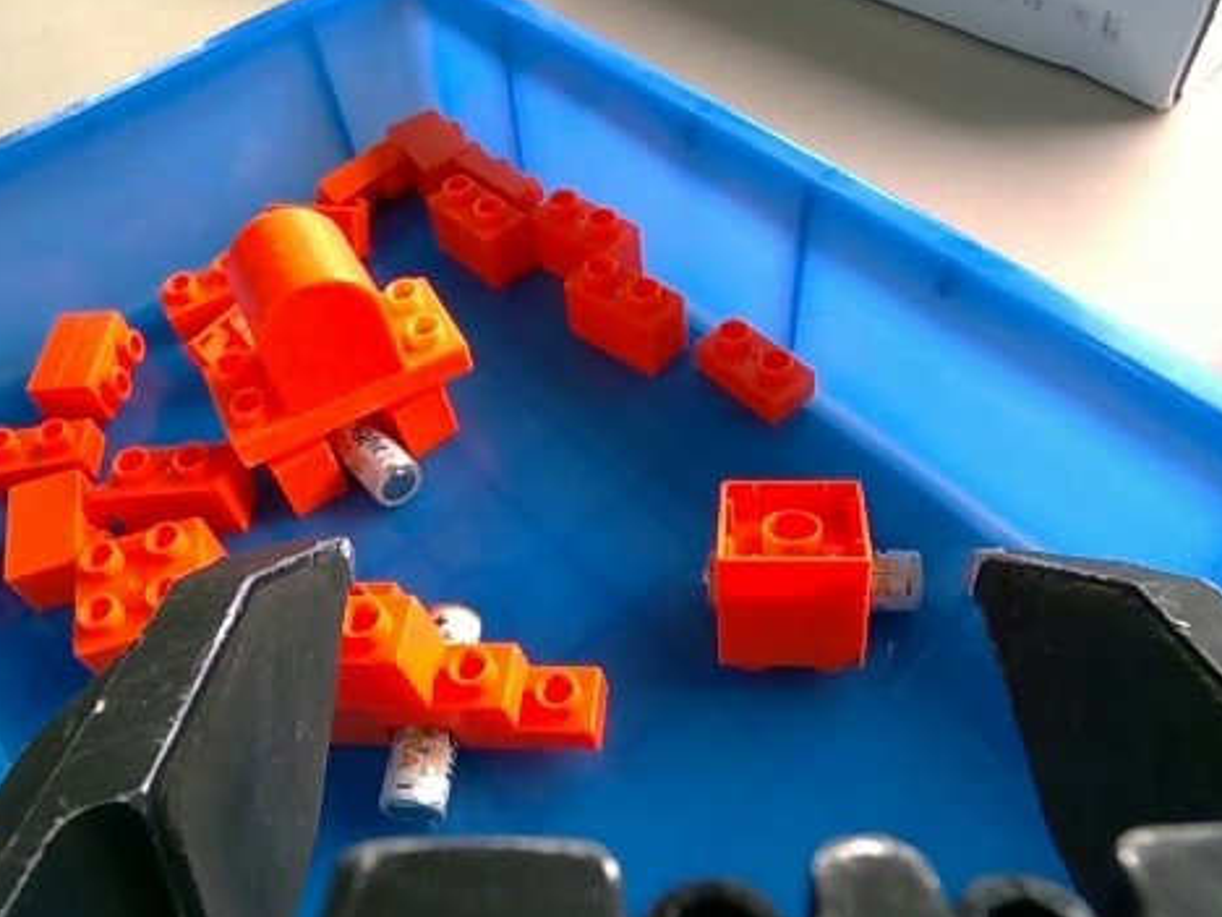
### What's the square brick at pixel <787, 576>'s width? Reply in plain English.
About 3.0 centimetres, judging by the image.

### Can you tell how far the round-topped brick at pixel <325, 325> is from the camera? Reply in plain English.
That's 22.6 centimetres.

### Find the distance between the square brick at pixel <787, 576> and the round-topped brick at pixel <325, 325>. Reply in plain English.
11.5 centimetres or so.

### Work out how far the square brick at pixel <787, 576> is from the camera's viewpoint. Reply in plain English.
The depth is 18.8 centimetres.

